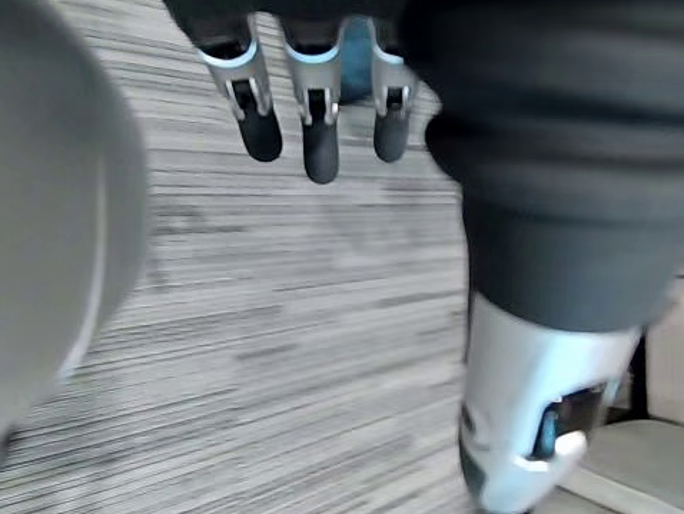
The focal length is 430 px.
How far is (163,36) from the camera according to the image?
0.563 metres

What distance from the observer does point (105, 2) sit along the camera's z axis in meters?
0.530

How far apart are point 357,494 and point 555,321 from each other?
772 millimetres

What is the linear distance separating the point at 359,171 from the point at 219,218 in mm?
250

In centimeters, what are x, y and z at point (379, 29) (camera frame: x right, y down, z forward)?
(1.0, -5.9, 10.9)

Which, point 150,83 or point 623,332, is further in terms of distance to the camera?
point 150,83

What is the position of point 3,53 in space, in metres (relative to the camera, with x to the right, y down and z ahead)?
(-0.107, -0.065, 0.141)

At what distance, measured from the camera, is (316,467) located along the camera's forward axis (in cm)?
69.0

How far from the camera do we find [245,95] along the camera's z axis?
0.483 ft

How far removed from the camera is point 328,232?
2.277ft

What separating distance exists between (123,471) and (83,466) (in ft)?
0.148

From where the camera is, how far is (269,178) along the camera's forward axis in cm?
64.0

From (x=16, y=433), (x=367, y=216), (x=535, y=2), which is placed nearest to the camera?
(x=535, y=2)

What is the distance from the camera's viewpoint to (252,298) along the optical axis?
24.80 inches

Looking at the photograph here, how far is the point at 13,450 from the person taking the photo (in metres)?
0.491

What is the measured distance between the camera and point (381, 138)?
0.563ft

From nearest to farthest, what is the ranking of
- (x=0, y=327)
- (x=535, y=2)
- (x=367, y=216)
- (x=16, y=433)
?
(x=535, y=2) → (x=0, y=327) → (x=16, y=433) → (x=367, y=216)

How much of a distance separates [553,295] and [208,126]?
1.977ft

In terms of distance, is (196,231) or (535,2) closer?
(535,2)

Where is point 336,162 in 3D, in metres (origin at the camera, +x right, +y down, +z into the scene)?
(-0.002, -0.039, 0.174)

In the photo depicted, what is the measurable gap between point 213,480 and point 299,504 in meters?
0.149

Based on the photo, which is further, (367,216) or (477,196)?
(367,216)

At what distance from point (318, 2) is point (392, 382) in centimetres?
75.0
